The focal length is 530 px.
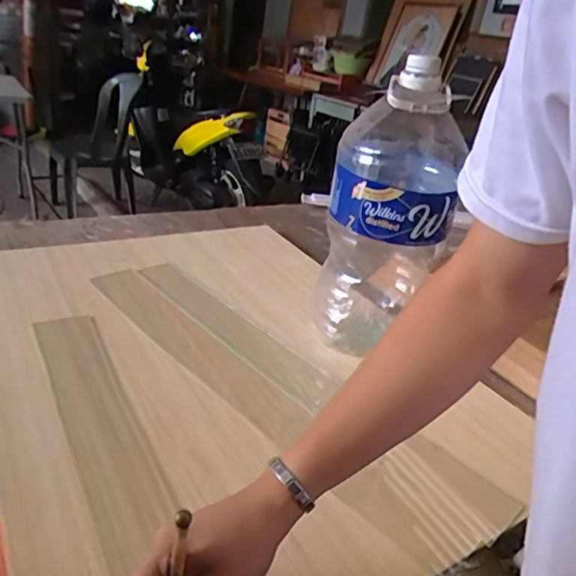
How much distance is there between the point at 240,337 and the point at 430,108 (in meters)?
0.40

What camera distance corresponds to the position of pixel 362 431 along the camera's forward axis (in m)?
0.41

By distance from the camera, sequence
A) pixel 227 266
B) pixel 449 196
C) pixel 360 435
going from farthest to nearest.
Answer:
pixel 227 266 > pixel 449 196 > pixel 360 435

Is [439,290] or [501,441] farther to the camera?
[501,441]

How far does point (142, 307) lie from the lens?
814 millimetres

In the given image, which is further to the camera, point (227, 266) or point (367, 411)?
point (227, 266)

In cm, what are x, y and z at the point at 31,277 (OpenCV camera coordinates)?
(-41.1, -1.6, 84.0)

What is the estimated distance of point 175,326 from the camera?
0.77 metres

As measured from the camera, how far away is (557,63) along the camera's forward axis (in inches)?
9.98

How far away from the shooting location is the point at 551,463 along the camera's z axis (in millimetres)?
265

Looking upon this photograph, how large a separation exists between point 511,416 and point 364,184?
1.133ft

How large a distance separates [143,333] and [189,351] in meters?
0.07

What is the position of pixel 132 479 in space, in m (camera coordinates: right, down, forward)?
(-0.161, 0.198, 0.544)

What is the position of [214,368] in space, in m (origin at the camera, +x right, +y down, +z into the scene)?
(-0.108, 0.119, 0.774)

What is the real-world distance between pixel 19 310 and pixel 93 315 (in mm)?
99

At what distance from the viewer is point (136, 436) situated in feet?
1.94

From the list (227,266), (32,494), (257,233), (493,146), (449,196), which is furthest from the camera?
(257,233)

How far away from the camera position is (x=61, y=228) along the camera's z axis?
1.06 meters

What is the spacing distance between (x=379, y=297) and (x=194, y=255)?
0.37 meters

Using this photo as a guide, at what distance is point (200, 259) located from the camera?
100.1 cm

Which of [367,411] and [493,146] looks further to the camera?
[367,411]

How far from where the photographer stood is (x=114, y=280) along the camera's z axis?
34.18 inches

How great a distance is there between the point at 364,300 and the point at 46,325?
48.9 centimetres
